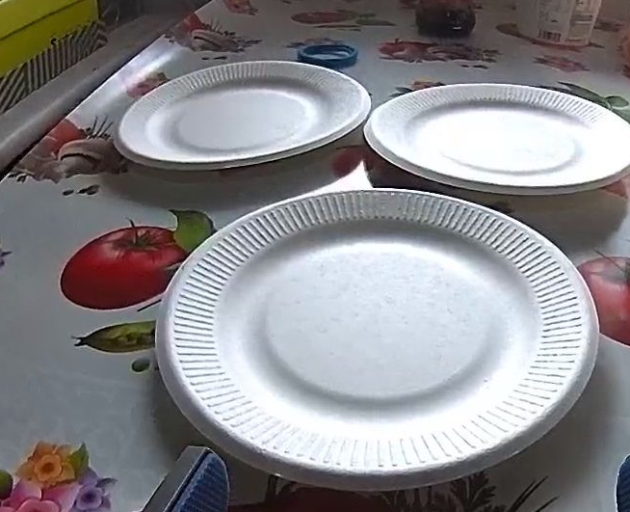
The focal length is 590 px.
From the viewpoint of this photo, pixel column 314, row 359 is 8.8 in away.
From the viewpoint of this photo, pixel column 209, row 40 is 23.2 in away.
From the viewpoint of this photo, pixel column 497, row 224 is 10.8 in away.
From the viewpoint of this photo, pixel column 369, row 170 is 13.7 in away.
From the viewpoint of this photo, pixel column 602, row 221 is 11.6 in away.
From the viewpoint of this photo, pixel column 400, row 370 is 8.5 in away.
